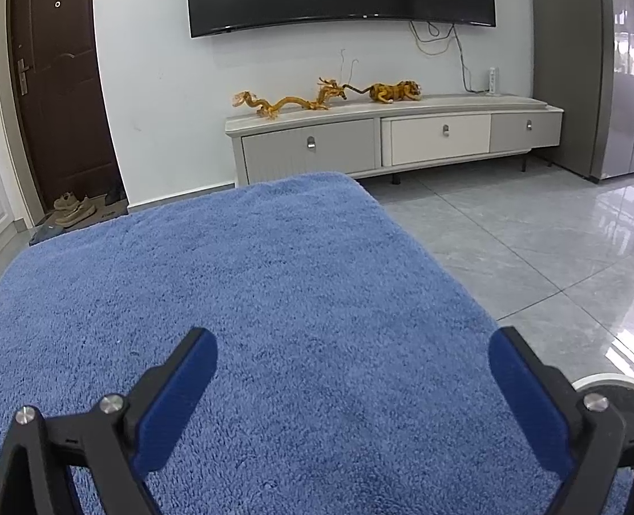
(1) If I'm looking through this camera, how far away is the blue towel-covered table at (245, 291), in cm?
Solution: 31.3 centimetres
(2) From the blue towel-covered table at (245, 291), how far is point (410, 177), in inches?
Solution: 62.1 inches
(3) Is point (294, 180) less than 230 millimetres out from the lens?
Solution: no
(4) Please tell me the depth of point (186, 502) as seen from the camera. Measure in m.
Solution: 0.154 metres
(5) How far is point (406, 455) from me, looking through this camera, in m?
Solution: 0.168 metres
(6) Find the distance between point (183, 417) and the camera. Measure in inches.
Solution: 3.4 inches
